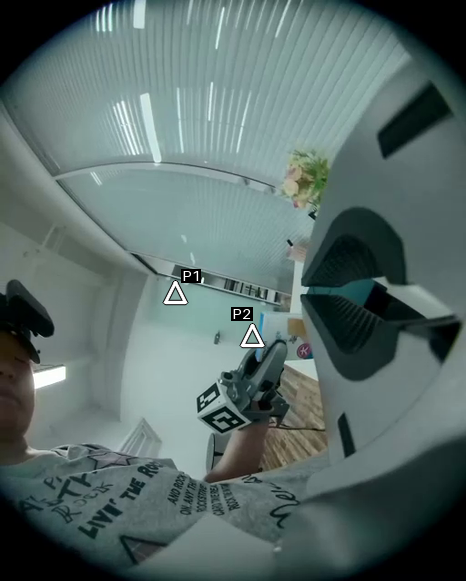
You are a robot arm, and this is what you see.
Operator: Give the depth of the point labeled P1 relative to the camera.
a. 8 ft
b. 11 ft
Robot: a.
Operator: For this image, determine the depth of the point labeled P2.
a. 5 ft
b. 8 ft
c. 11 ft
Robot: b.
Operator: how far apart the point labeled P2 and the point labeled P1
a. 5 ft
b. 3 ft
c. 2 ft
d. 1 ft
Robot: a.
